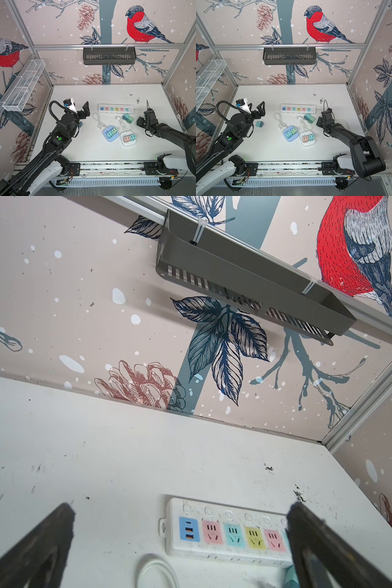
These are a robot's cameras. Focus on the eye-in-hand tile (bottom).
[request] How big is the gap between the gripper tips and the strip located at (x=223, y=531)?
[reply] Distance is 13.6 inches.
